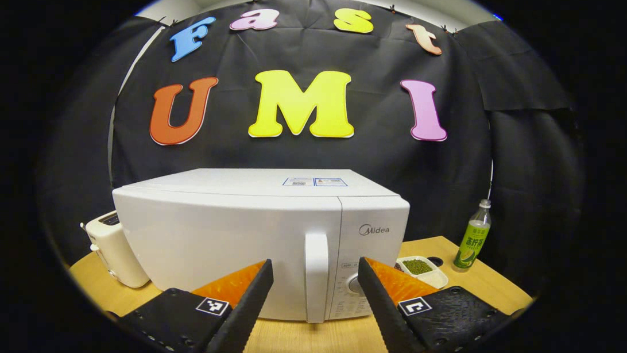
please estimate depth for the closed white microwave oven near 252,231
No need to be exact. Spell it out. -> One hundred fifty-eight millimetres.
So how far away from us is pixel 290,198 in this picture? No need to be exact. Spell it out. -> One hundred sixty-seven millimetres.
Is pixel 320,144 further back in the scene than pixel 374,208? -> Yep.
does the camera sit more than 700 millimetres from pixel 199,155 -> Nope.
